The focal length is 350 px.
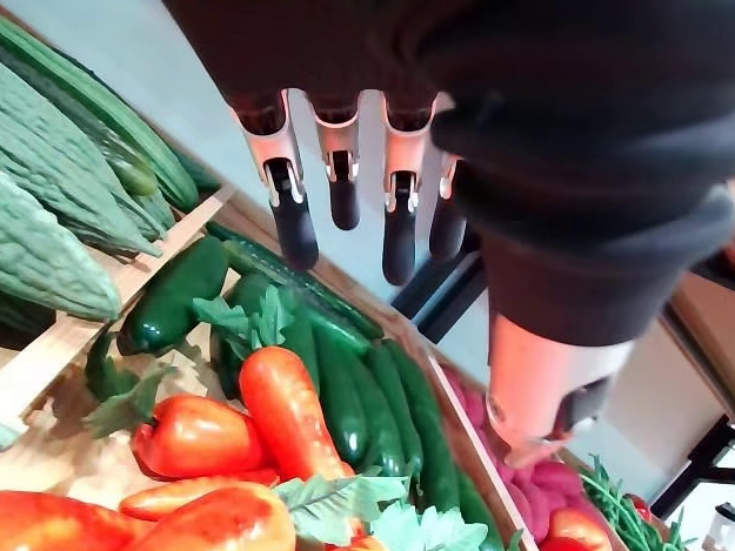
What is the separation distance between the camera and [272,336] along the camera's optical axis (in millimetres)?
271

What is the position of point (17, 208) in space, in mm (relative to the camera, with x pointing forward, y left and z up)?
(150, 142, 27)

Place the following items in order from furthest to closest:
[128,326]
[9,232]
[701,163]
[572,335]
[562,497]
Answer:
[562,497] → [128,326] → [9,232] → [572,335] → [701,163]

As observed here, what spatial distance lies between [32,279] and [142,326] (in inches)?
3.03

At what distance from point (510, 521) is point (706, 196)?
0.367 metres

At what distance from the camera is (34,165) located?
18.4cm

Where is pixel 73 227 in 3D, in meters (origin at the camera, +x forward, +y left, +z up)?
(0.198, 0.158, 0.026)

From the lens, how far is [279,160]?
135 millimetres

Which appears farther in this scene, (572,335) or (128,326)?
(128,326)

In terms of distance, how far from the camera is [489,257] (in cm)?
7.0

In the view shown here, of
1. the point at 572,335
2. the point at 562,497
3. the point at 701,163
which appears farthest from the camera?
the point at 562,497

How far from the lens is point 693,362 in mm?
730

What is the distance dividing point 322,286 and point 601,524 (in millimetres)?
501

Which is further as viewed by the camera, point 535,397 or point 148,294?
point 148,294

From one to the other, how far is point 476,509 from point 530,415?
284mm

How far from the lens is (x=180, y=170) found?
37.9 cm

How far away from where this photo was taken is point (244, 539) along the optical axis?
11.9cm

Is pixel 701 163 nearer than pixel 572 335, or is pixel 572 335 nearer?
pixel 701 163

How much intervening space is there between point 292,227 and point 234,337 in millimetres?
150

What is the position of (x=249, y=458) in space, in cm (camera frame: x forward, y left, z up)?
(21.9, 7.2, -11.3)

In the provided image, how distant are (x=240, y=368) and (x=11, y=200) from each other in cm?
15.0

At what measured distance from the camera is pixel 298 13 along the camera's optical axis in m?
0.061

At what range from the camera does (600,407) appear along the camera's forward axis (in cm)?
8.2
